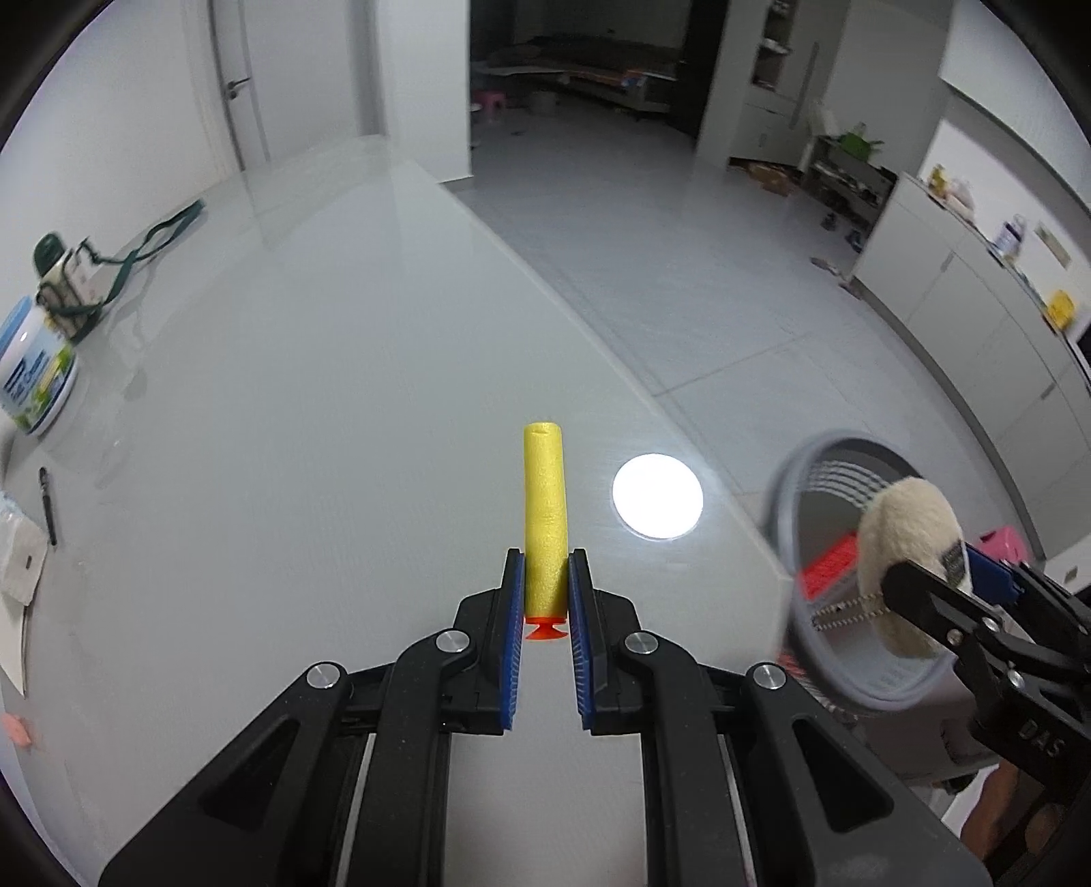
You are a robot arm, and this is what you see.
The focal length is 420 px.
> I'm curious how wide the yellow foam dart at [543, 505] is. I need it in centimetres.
Something like 1.3 centimetres.
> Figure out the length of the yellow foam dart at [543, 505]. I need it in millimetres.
Around 71 millimetres long.
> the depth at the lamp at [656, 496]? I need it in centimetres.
Depth: 25.5 centimetres.
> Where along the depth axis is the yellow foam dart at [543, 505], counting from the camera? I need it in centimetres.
Roughly 12.7 centimetres from the viewpoint.
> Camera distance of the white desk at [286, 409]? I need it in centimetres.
I'd estimate 27.2 centimetres.
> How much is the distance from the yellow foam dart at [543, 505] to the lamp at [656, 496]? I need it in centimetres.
About 14.6 centimetres.
